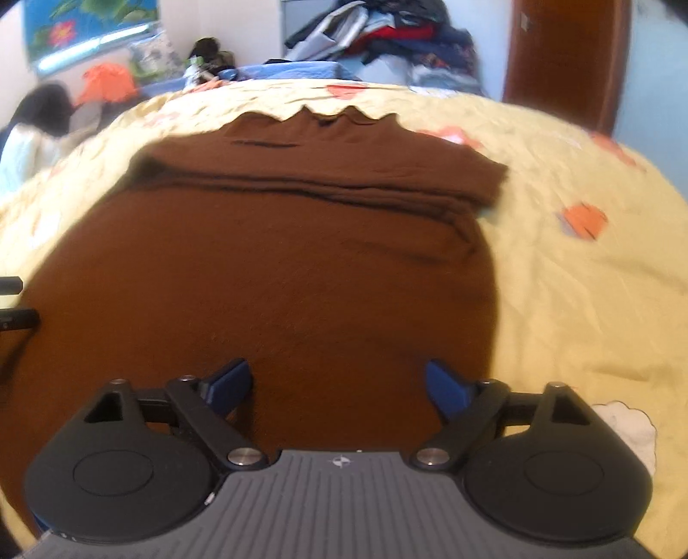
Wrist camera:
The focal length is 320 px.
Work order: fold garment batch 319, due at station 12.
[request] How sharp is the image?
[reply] The image is somewhat soft and blurry, especially in the background.
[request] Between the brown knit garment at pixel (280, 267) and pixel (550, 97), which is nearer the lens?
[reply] The nearer one is the brown knit garment at pixel (280, 267).
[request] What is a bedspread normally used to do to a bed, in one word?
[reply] Cover
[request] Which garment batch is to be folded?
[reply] Batch 319
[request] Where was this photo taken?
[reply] In a bedroom, over a bed
